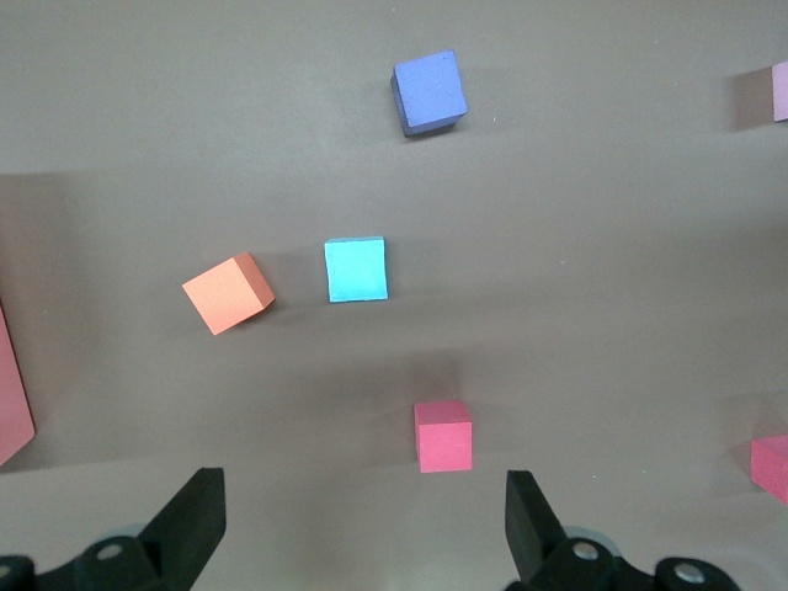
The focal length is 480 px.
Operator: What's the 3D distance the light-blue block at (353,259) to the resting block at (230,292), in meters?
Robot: Approx. 0.126 metres
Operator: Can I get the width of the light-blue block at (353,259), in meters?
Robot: Approx. 0.057 metres
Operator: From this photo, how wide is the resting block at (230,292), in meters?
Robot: Approx. 0.073 metres
